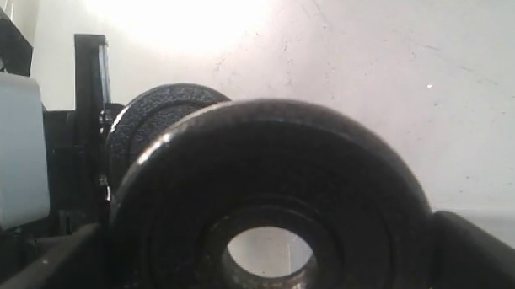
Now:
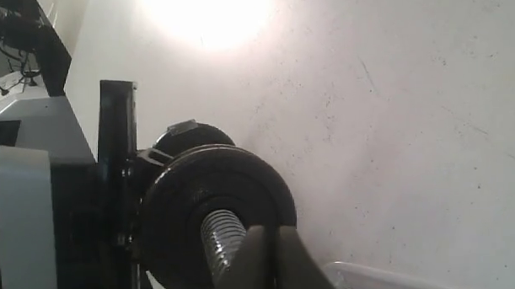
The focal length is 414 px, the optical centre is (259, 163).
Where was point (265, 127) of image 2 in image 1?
[228, 83]
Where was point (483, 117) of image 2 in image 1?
[433, 33]
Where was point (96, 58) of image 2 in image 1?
[56, 43]
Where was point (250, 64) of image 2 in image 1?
[207, 22]
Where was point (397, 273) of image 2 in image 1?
hidden
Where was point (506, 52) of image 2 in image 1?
out of view
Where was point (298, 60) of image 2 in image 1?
[253, 9]
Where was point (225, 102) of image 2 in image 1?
[187, 65]
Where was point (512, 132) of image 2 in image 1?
[462, 43]
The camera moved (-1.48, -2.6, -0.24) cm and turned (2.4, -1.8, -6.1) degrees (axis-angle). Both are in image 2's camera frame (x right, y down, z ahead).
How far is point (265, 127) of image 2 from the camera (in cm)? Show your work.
Match in image 1: (228, 83)
Lens distortion: small
Without the rotation = (228, 83) rotated by (-2.4, 1.8, 6.1) degrees = (249, 99)
Disparity in y = 99 - 127 = -28 px
Pixels from centre = 99 - 163 = -64 px
Depth = (focal length × move down - pixels from centre × move ahead) / disparity = (414 × (-2.6) - (-64) × (-0.24)) / (-28) = (-1076.4 - 15.36) / (-28) = -1091.76 / (-28) = 39.0 cm
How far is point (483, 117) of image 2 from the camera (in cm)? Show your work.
Match in image 1: (433, 33)
Lens distortion: small
Without the rotation = (433, 33) rotated by (-2.4, 1.8, 6.1) degrees = (458, 70)
Disparity in y = 70 - 117 = -47 px
Pixels from centre = 70 - 163 = -93 px
Depth = (focal length × move down - pixels from centre × move ahead) / disparity = (414 × (-2.6) - (-93) × (-0.24)) / (-47) = (-1076.4 - 22.32) / (-47) = -1098.72 / (-47) = 23.4 cm
